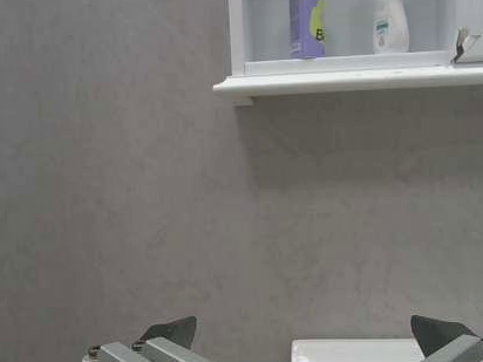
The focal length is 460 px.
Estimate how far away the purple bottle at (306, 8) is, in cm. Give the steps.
Real size ≈ 4.1 cm
Opposite edges: (290, 9), (322, 8)
Apparent size = √((322 - 290)² + (9 - 8)²) = 32 px
Distance from the camera = focal length · real size / apparent size = 460 · 4.1 / 32 = 58.9 cm
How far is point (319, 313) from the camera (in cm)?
70.1
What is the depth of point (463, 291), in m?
0.675
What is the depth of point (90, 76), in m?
0.690
